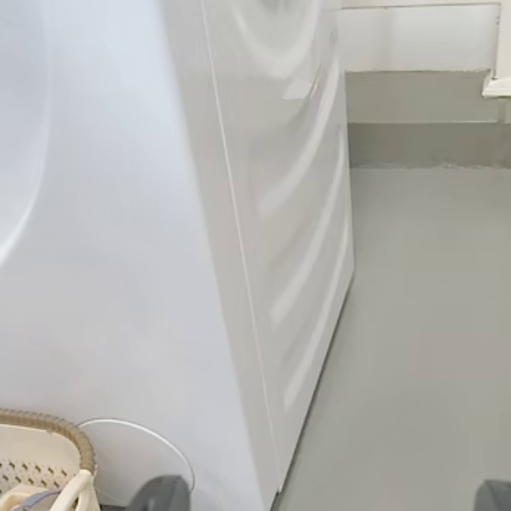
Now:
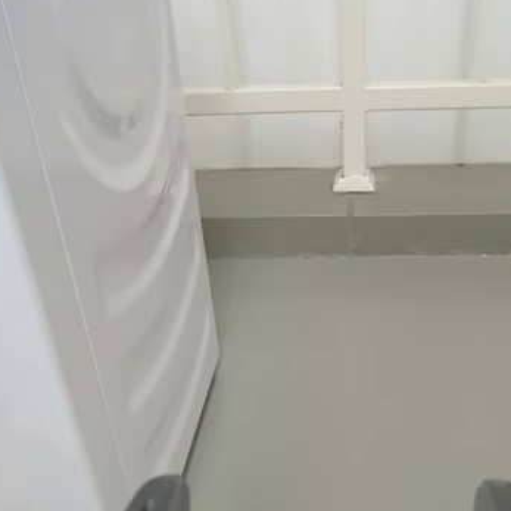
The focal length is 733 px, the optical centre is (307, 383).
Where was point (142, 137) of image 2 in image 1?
[299, 21]
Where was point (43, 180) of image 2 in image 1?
[206, 56]
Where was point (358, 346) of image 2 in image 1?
[503, 267]
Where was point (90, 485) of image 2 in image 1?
[235, 391]
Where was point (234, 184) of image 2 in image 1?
[375, 87]
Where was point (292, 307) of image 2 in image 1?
[430, 221]
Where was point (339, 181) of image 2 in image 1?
[490, 85]
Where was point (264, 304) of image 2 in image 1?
[400, 217]
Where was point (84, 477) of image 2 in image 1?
[231, 383]
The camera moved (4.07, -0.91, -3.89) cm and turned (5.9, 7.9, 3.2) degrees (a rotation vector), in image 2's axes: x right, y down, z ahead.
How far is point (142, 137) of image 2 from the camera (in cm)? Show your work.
Match in image 1: (299, 21)
Lens distortion: small
Corrected for the turn = (299, 21) rotated by (-5.9, -7.9, -3.2) degrees = (182, 111)
Parallax in x = 182 - 142 = 40 px
Pixels from centre = 182 - 307 = -125 px
Depth = (focal length * move right - pixels from centre * move ahead) / parallax = (733 * 4.07 - (-125) * (-3.89)) / 40 = (2983.31 - 486.25) / 40 = 2497.06 / 40 = 62.4 cm
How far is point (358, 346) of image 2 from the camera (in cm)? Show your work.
Match in image 1: (503, 267)
Lens distortion: small
Corrected for the turn = (503, 267) rotated by (-5.9, -7.9, -3.2) degrees = (392, 338)
Parallax in x = 392 - 358 = 34 px
Pixels from centre = 392 - 307 = 85 px
Depth = (focal length * move right - pixels from centre * move ahead) / parallax = (733 * 4.07 - 85 * (-3.89)) / 34 = (2983.31 - (-330.65)) / 34 = 3313.96 / 34 = 97.5 cm
